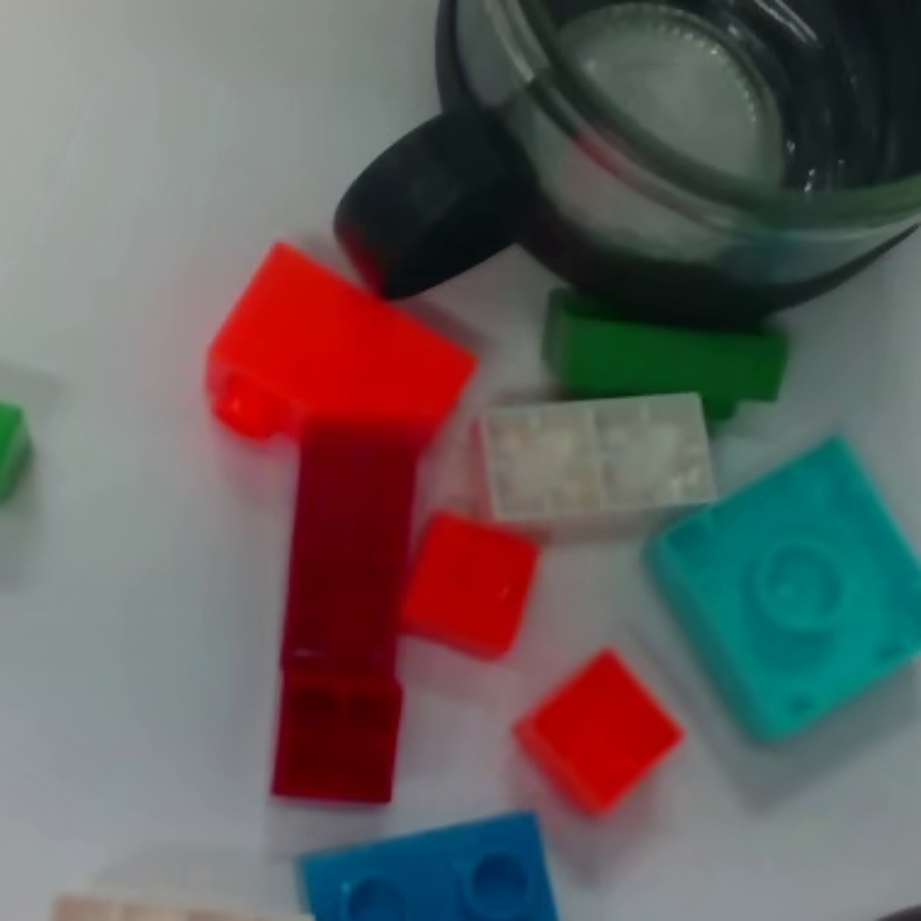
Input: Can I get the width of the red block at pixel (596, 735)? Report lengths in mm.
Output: roughly 17 mm
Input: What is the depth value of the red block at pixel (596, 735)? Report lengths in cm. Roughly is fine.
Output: roughly 20 cm
